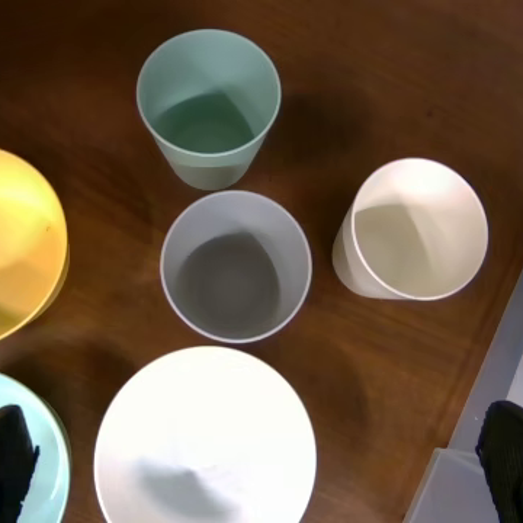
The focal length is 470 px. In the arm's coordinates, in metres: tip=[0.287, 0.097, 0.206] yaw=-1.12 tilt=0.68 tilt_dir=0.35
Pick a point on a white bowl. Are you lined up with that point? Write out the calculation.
White bowl: at (205, 442)
Spot straight below the gripper: (231, 388)
Gap right in the image ≈ -0.015 m
Gap up in the image ≈ -0.034 m
Image right, in the arm's axes = (cos(yaw), sin(yaw)) = (cos(-1.12), sin(-1.12)) = (0.436, -0.900)
Image up, in the arm's axes = (-sin(yaw), cos(yaw)) = (0.900, 0.436)
Move = gap right × image right + gap up × image up = -0.015 × (0.436, -0.900) + (-0.034) × (0.900, 0.436) = (-0.037, -0.001) m
Goal = tip + move = (0.287, 0.097) + (-0.037, -0.001) = (0.250, 0.096) m
Length of the move = √((-0.037)² + (-0.001)²) = 0.037 m
Lined up (within 0.02 m)? 0.037 ≥ 0.02, so no
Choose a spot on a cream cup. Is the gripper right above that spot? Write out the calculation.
Cream cup: at (413, 230)
Spot straight below the gripper: (231, 388)
Gap right in the image ≈ 0.120 m
Gap up in the image ≈ 0.104 m
Image right, in the arm's axes = (cos(yaw), sin(yaw)) = (cos(-1.12), sin(-1.12)) = (0.436, -0.900)
Image up, in the arm's axes = (-sin(yaw), cos(yaw)) = (0.900, 0.436)
Move = gap right × image right + gap up × image up = 0.120 × (0.436, -0.900) + 0.104 × (0.900, 0.436) = (0.146, -0.063) m
Goal = tip + move = (0.287, 0.097) + (0.146, -0.063) = (0.433, 0.034) m
Length of the move = √(0.146² + (-0.063)²) = 0.159 m
Lined up (within 0.02 m)? 0.159 ≥ 0.02, so no
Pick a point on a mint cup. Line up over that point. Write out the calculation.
Mint cup: at (209, 108)
Spot straight below the gripper: (231, 388)
Gap right in the image ≈ -0.019 m
Gap up in the image ≈ 0.186 m
Image right, in the arm's axes = (cos(yaw), sin(yaw)) = (cos(-1.12), sin(-1.12)) = (0.436, -0.900)
Image up, in the arm's axes = (-sin(yaw), cos(yaw)) = (0.900, 0.436)
Move = gap right × image right + gap up × image up = -0.019 × (0.436, -0.900) + 0.186 × (0.900, 0.436) = (0.159, 0.098) m
Goal = tip + move = (0.287, 0.097) + (0.159, 0.098) = (0.446, 0.195) m
Length of the move = √(0.159² + 0.098²) = 0.187 m
Lined up before the move (within 0.02 m)? 0.187 ≥ 0.02, so no
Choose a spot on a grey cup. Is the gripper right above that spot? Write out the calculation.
Grey cup: at (234, 265)
Spot straight below the gripper: (231, 388)
Gap right in the image ≈ 0.001 m
Gap up in the image ≈ 0.080 m
Image right, in the arm's axes = (cos(yaw), sin(yaw)) = (cos(-1.12), sin(-1.12)) = (0.436, -0.900)
Image up, in the arm's axes = (-sin(yaw), cos(yaw)) = (0.900, 0.436)
Move = gap right × image right + gap up × image up = 0.001 × (0.436, -0.900) + 0.080 × (0.900, 0.436) = (0.072, 0.034) m
Goal = tip + move = (0.287, 0.097) + (0.072, 0.034) = (0.359, 0.131) m
Length of the move = √(0.072² + 0.034²) = 0.080 m
Lined up (within 0.02 m)? 0.080 ≥ 0.02, so no
